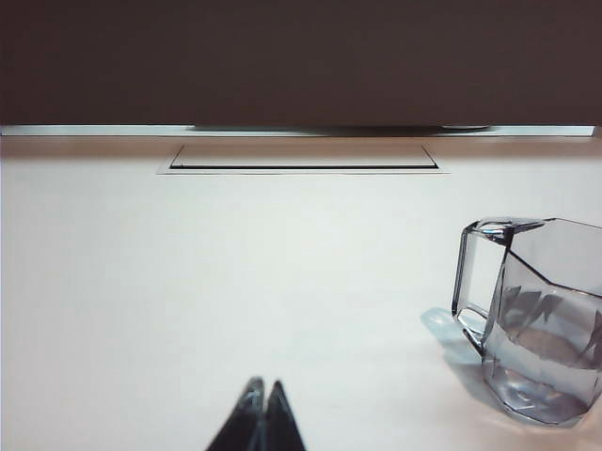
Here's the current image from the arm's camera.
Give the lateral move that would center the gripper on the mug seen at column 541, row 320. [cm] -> right 12.9
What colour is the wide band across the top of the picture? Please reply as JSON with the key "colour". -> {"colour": "dark brown"}
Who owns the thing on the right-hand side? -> Can't tell from a photo.
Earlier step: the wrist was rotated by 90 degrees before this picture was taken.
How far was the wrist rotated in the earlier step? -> The wrist was rotated by 90 degrees.
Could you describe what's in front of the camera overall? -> A mostly bare white surface fills the view, with a clear angular glass mug with a handle at the right edge. A wide dark band runs across the top, and dark gripper tips poke in at the bottom.
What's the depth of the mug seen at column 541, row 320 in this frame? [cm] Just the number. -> 22.3
